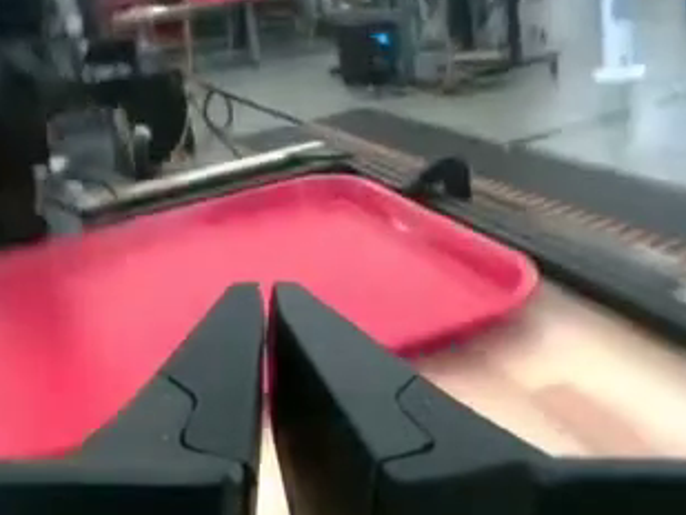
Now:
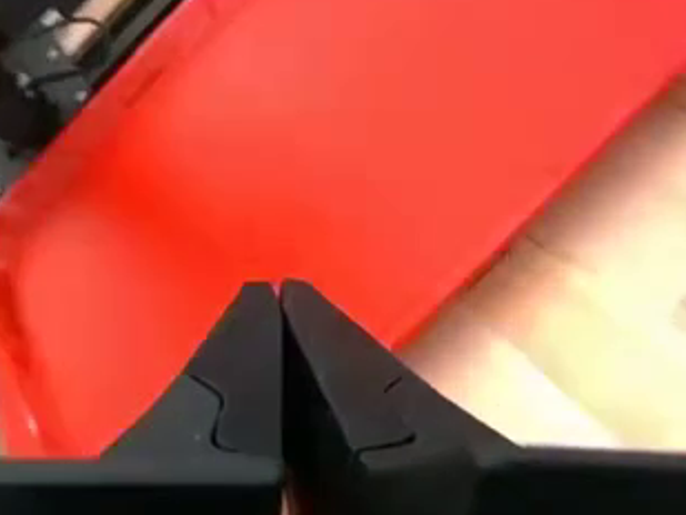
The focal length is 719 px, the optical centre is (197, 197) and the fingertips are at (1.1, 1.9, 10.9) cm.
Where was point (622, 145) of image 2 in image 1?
[420, 358]
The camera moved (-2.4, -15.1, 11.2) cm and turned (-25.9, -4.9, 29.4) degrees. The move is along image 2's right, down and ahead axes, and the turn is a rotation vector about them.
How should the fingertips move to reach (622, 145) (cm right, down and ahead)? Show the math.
Same point in image 1: (420, 358)
Lens distortion: small
With the camera's turn undone = (420, 358) rotated by (25.9, 4.9, -29.4) degrees = (466, -117)
Parallax in y = -117 - 145 = -262 px
Pixels from centre = -117 - 197 = -314 px
Depth = (focal length · move down - pixels from centre · move ahead) / parallax = (719 · (-15.1) - (-314) · 11.2) / (-262) = (-10856.9 - (-3516.8)) / (-262) = -7340.1 / (-262) = 28.0 cm
Right of the camera ≈ 16.8 cm
Down from the camera ≈ -2.1 cm
From the fingertips = (right, down, depth) - fingertips = (16.8, -2.1, 28.0) - (1.1, 1.9, 10.9) = (15.7, -4.0, 17.1) cm
Is that point where the fingertips would close? no
